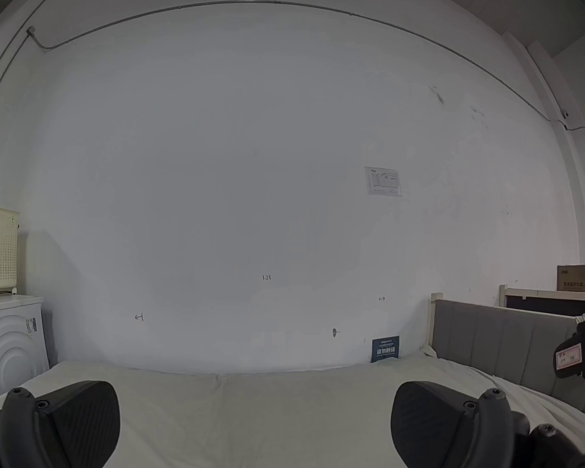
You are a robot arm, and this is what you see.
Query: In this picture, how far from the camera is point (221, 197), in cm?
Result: I'd say 115 centimetres.
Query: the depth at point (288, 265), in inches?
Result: Approximately 46 inches.
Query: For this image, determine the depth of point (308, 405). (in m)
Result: It's 0.72 metres away.
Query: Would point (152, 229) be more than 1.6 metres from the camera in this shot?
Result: no
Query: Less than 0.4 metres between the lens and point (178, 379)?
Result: no
